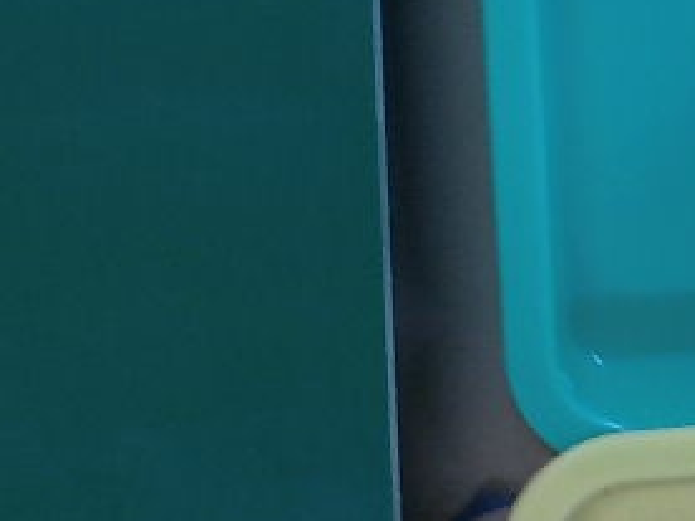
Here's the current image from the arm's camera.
camera-nearest of the spot at pixel (542, 242) and the spot at pixel (114, 212): spot at pixel (114, 212)
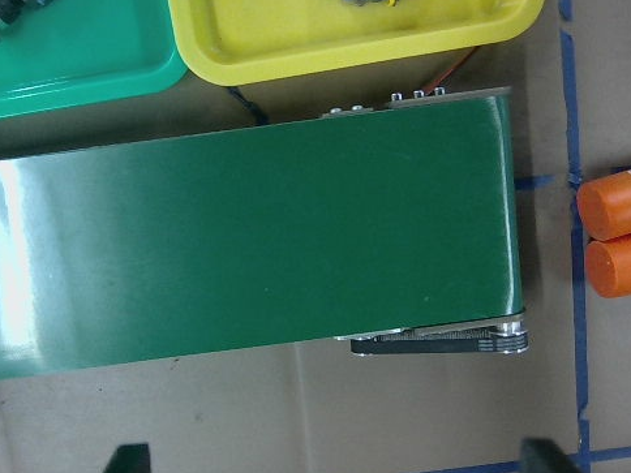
camera-nearest of the spot at pixel (232, 271) and the spot at pixel (562, 159): spot at pixel (232, 271)
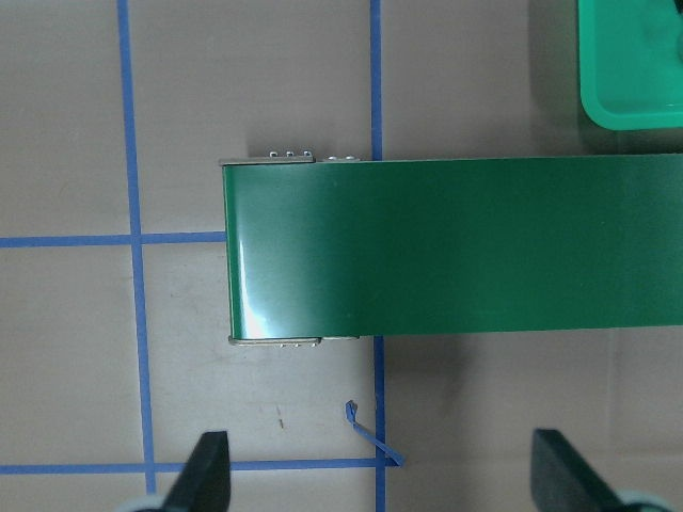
camera-nearest of the spot at pixel (517, 88) and the spot at pixel (332, 194): spot at pixel (332, 194)
